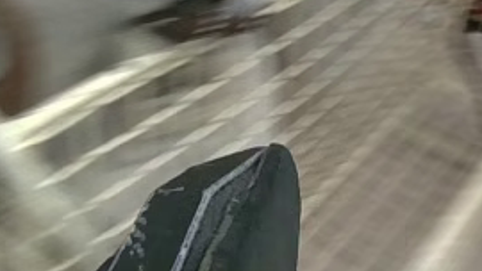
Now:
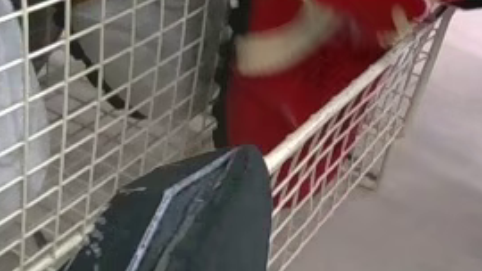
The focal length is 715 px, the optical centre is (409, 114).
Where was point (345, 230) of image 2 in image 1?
out of view
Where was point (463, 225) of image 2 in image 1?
out of view
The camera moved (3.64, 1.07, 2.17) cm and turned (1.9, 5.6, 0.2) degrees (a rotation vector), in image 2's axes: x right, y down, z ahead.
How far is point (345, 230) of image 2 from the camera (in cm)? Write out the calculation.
In image 1: out of view, so can't triangulate
Depth ~ 31.6 cm
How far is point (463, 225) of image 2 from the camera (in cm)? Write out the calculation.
In image 1: out of view, so can't triangulate
Depth ~ 34.1 cm
